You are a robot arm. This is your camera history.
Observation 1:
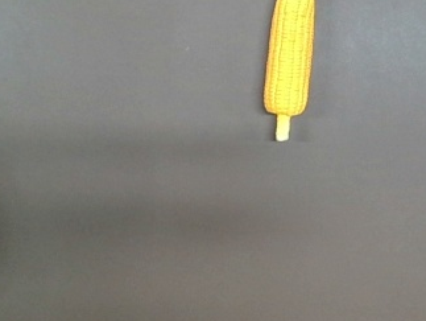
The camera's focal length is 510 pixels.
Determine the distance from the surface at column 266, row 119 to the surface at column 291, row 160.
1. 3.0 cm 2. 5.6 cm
2.
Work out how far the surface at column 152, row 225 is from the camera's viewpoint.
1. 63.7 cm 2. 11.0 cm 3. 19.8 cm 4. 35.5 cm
1.
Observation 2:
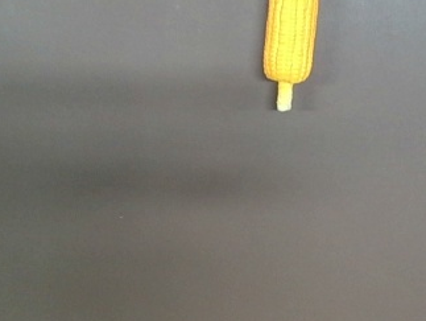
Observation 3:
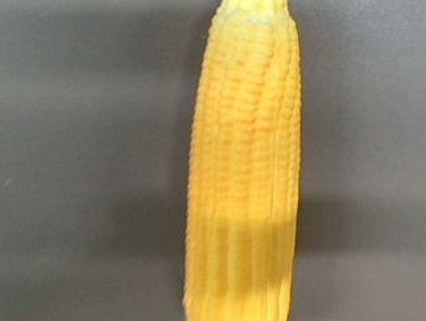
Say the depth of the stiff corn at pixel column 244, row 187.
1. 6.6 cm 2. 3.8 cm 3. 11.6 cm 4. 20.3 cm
4.
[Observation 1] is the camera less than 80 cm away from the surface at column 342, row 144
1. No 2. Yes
2.
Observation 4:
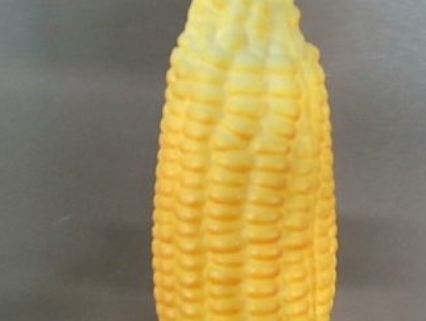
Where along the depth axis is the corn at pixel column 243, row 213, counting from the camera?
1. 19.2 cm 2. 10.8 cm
2.
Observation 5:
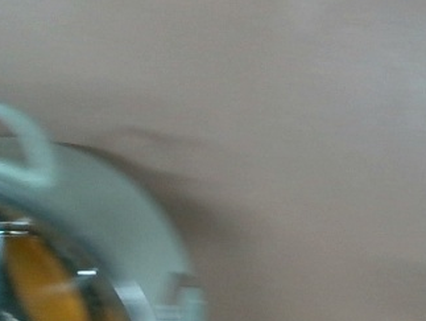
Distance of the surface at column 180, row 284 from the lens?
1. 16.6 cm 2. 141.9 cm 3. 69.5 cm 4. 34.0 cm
4.
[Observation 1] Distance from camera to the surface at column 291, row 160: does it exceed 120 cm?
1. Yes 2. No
2.
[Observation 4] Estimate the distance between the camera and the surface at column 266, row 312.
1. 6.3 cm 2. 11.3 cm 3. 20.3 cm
2.
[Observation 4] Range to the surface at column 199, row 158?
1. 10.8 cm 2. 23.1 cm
1.
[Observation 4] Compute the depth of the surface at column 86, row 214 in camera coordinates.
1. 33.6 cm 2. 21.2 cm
2.
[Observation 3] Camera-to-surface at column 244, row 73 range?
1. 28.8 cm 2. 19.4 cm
2.
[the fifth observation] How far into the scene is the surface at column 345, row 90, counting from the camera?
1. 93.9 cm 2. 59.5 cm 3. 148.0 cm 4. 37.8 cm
4.
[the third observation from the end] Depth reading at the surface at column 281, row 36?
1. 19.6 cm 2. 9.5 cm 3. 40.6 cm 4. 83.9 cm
1.
